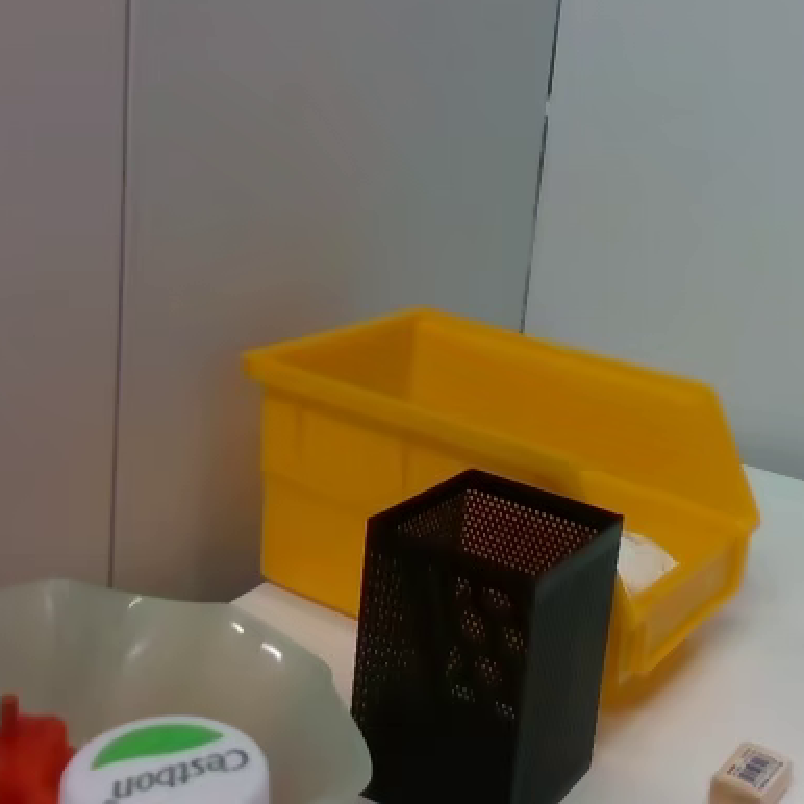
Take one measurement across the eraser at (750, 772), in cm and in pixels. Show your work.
True span ≈ 3.0 cm
Edges: (717, 772), (790, 772)
Span in the image = 790 - 717 = 73 px
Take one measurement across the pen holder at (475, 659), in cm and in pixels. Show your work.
True span ≈ 9.5 cm
Edges: (358, 630), (605, 652)
Span in the image = √((605 - 358)² + (652 - 630)²) = 248 px
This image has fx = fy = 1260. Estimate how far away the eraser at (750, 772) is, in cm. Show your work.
Distance from the camera = focal length · true span / span in the image = 1260 · 3.0 / 73 = 51.8 cm
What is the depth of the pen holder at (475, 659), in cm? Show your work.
Distance from the camera = focal length · true span / span in the image = 1260 · 9.5 / 248 = 48.3 cm
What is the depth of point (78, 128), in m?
0.511
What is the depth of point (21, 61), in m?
0.479
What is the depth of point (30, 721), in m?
0.385
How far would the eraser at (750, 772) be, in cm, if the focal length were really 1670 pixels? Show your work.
Distance from the camera = focal length · true span / span in the image = 1670 · 3.0 / 73 = 68.6 cm
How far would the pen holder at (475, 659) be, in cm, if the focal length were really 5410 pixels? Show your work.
Distance from the camera = focal length · true span / span in the image = 5410 · 9.5 / 248 = 207.2 cm
